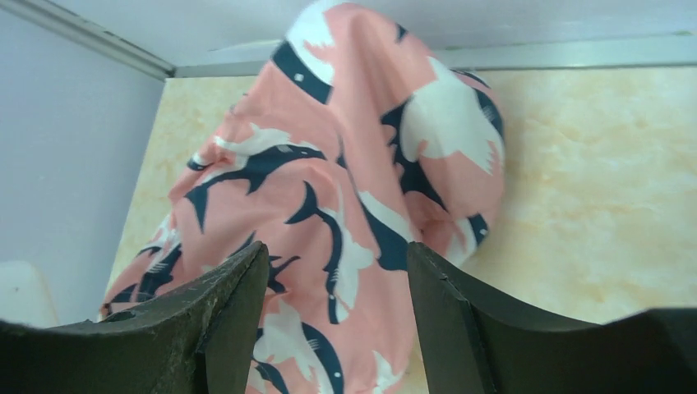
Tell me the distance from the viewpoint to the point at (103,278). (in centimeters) 63.9 cm
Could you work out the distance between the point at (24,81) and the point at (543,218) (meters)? 0.688 m
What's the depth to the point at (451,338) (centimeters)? 8.9 cm
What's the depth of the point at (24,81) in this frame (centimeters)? 50.9 cm
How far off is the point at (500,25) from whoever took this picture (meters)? 0.283 m
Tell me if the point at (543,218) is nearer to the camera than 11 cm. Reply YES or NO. NO
